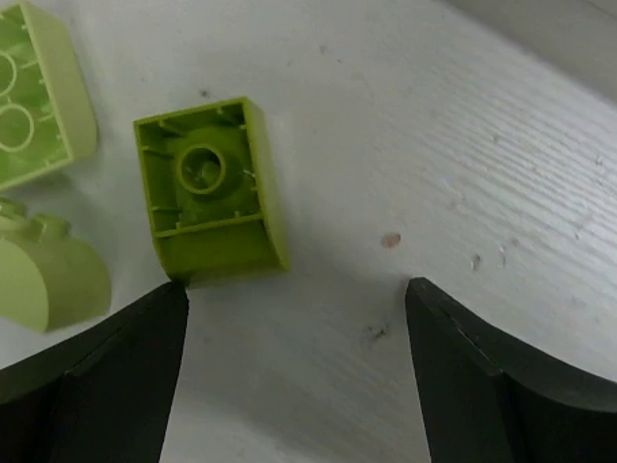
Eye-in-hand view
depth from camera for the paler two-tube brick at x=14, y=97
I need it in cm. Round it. 15
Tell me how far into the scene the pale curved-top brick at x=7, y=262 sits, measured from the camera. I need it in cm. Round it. 14
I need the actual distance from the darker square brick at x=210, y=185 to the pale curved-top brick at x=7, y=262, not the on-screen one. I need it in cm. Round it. 6
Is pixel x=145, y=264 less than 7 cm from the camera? no
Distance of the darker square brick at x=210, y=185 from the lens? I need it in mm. 142
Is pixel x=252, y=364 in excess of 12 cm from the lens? yes
